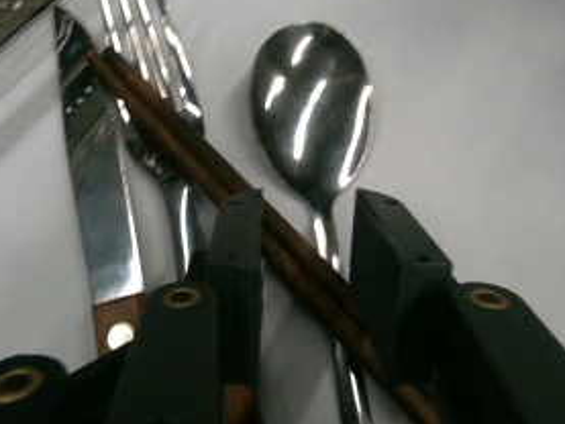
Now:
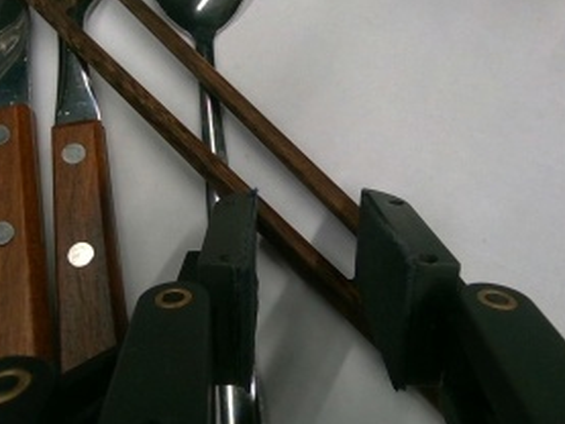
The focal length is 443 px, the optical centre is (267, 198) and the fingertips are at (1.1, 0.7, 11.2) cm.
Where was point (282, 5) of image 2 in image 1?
[401, 166]
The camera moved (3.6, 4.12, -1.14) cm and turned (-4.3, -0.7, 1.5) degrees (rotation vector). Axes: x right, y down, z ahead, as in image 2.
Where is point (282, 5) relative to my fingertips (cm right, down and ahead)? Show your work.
Same point in image 1: (401, 166)
Lens distortion: small
With the camera's turn undone = (401, 166) rotated by (4.3, 0.7, -1.5) degrees = (407, 129)
Disparity in x = 407 - 282 = 125 px
Pixels from centre = 407 - 267 = 140 px
Depth = (focal length · move right - pixels from centre · move ahead) / disparity = (443 · 3.6 - 140 · (-1.14)) / 125 = (1594.8 - (-159.6)) / 125 = 1754.4 / 125 = 14.0 cm
Right of the camera = (x - centre x) · depth / focal length = (282 - 267) · 14.0 / 443 = 0.5 cm
Down from the camera = (y - centre y) · depth / focal length = (5 - 198) · 14.0 / 443 = -6.1 cm
From the fingertips = (right, down, depth) - fingertips = (0.5, -6.1, 14.0) - (1.1, 0.7, 11.2) = (-0.6, -6.8, 2.8) cm
If I closed now, would that point be between the fingertips? no
